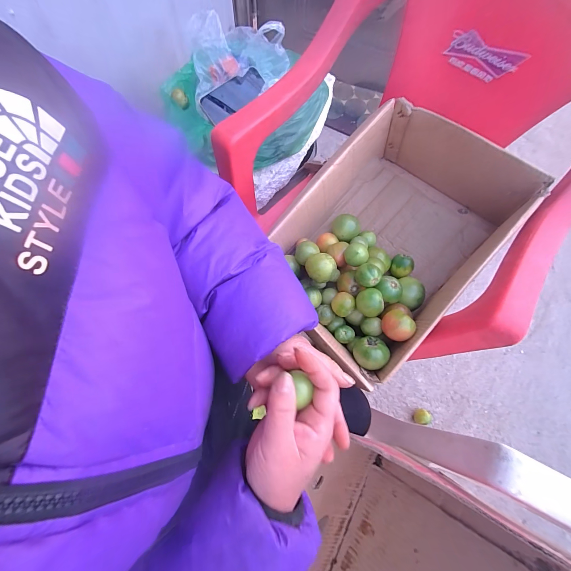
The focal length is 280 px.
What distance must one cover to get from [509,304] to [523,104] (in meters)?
0.36

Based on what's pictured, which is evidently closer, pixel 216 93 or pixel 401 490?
pixel 401 490

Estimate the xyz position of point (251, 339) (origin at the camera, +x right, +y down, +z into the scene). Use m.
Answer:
(-0.032, 0.052, 0.264)

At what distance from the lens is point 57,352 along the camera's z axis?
5.17 inches

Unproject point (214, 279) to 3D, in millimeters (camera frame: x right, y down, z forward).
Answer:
(-73, -6, 286)

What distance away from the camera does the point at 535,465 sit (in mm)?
322

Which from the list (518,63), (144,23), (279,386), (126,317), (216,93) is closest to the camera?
(126,317)

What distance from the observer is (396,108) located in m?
0.52

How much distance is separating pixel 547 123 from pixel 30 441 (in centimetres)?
221.1

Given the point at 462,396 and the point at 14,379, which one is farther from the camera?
the point at 462,396

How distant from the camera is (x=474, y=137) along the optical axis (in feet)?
1.54

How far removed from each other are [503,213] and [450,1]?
36.1 cm

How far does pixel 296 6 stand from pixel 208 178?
147.7 centimetres

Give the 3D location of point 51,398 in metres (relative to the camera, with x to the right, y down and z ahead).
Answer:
(-0.106, 0.051, 0.125)

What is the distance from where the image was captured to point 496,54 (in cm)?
46.8

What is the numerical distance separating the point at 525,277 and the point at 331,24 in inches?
20.84

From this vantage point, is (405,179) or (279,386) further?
(405,179)

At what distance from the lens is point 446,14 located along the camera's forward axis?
1.518ft

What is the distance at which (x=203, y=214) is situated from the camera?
0.30 metres

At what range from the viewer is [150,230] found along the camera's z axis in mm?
188

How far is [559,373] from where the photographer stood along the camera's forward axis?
3.286 feet

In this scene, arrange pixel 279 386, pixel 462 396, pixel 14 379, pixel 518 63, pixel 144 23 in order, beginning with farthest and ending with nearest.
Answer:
1. pixel 462 396
2. pixel 144 23
3. pixel 518 63
4. pixel 279 386
5. pixel 14 379

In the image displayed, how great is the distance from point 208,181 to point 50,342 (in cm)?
23.2
